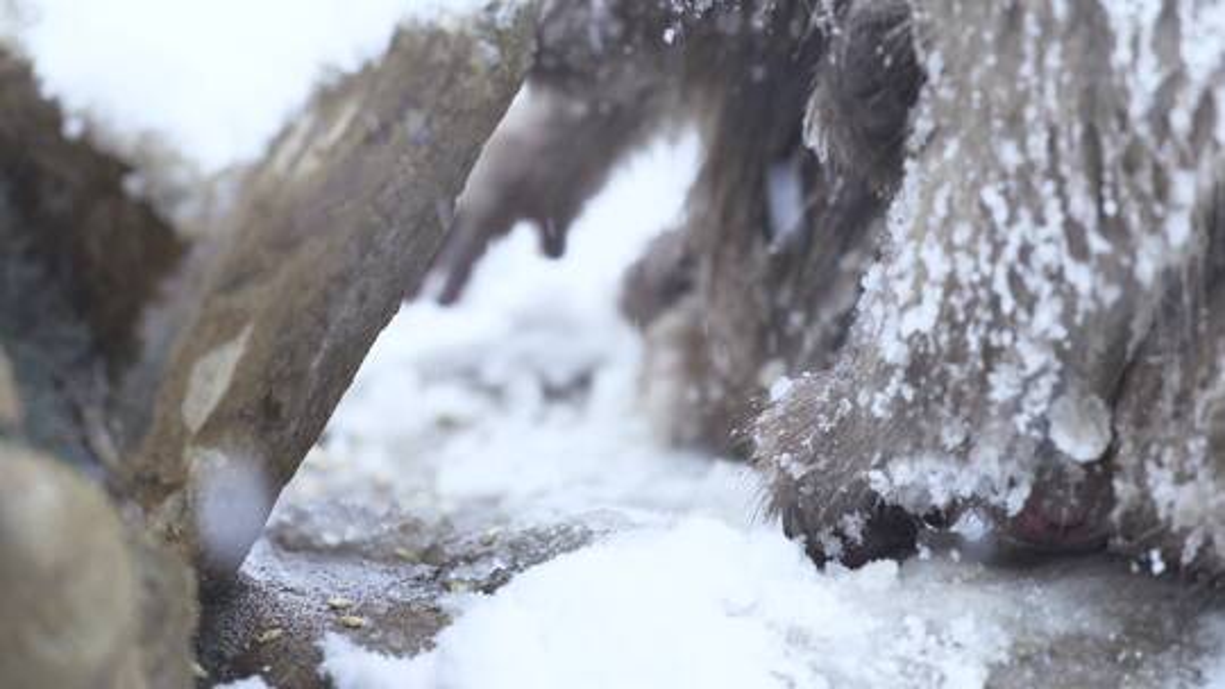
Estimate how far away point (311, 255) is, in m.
1.808
